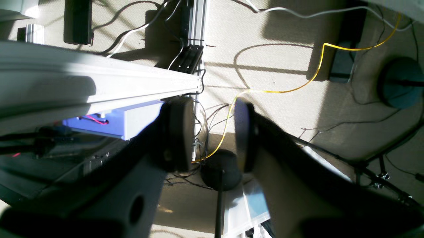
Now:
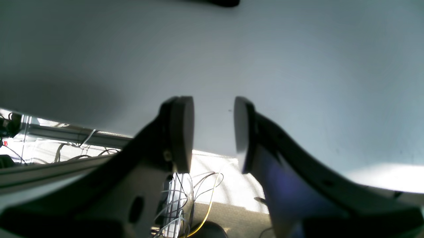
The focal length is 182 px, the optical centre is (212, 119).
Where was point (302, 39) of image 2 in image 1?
out of view
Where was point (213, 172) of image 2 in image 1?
[227, 104]
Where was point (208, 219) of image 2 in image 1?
[221, 147]
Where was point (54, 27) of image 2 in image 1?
out of view
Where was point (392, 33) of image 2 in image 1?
out of view
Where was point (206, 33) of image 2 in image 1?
out of view
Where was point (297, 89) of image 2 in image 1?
out of view
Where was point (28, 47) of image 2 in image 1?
out of view
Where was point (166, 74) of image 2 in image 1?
out of view
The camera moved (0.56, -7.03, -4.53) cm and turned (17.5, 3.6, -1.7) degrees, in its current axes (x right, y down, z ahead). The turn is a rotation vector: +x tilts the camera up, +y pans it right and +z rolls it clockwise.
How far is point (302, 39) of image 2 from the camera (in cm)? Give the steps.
In image 1: out of view, so can't triangulate
Depth ≈ 18.0 cm
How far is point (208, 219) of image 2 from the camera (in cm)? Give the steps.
In image 1: (221, 147)
Lens distortion: small
Corrected for the turn = (221, 147) rotated by (-17.5, -3.6, 1.7) degrees = (208, 209)
Disparity in y = 209 - 219 = -10 px
Pixels from centre = 209 - 119 = 90 px
Depth = (focal length · move down - pixels from centre · move ahead) / disparity = (182 · (-7.03) - 90 · (-4.53)) / (-10) = (-1279.46 - (-407.7)) / (-10) = -871.76 / (-10) = 87.2 cm
